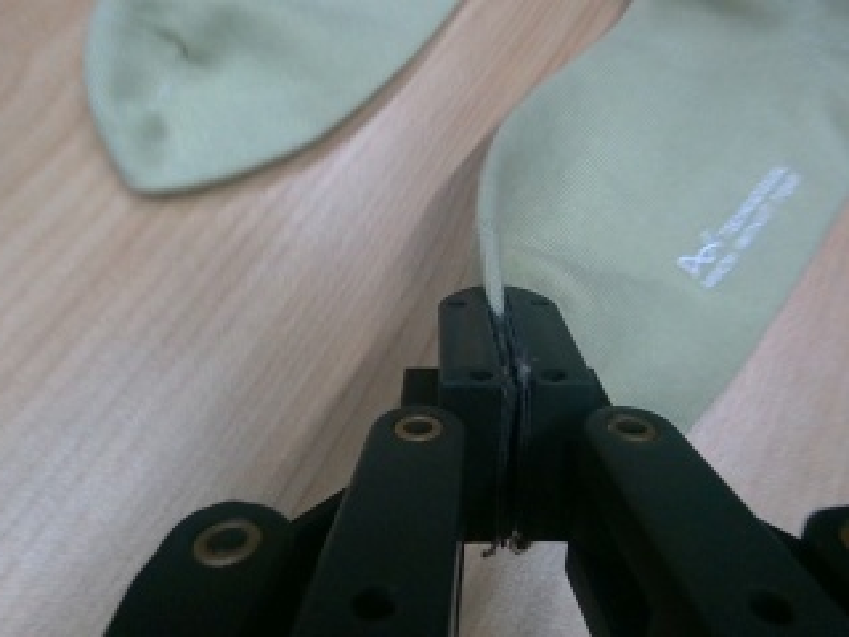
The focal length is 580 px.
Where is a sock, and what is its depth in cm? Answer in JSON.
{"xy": [677, 163], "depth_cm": 14.6}
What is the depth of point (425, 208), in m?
0.14
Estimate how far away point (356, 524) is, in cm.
5.7
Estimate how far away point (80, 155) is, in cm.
13.6
